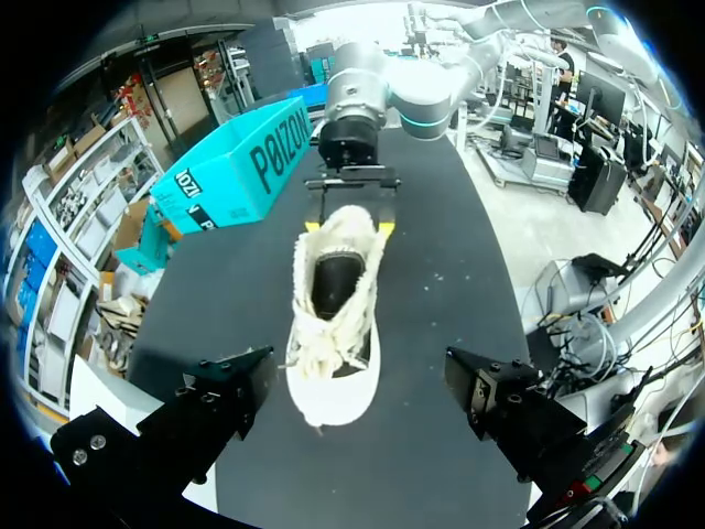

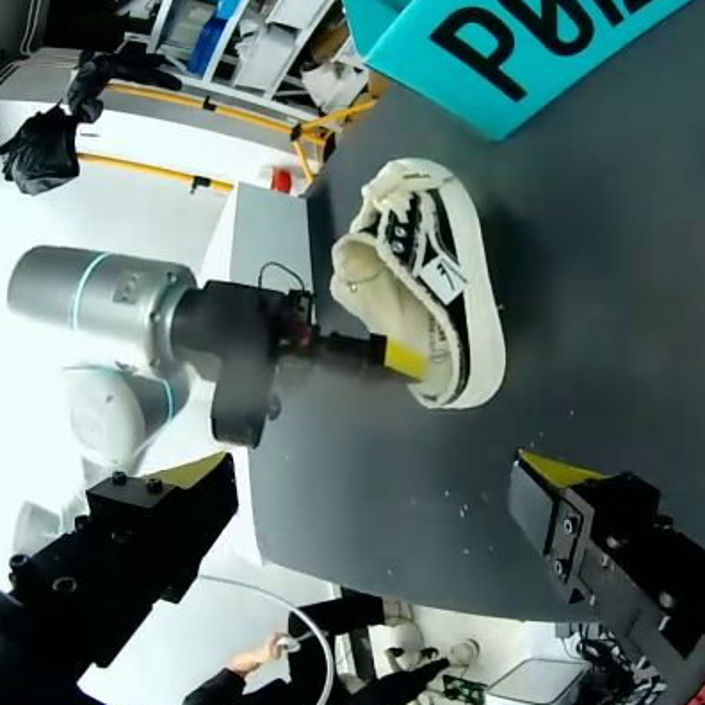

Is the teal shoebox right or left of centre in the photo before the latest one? left
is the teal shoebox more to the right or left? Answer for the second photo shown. right
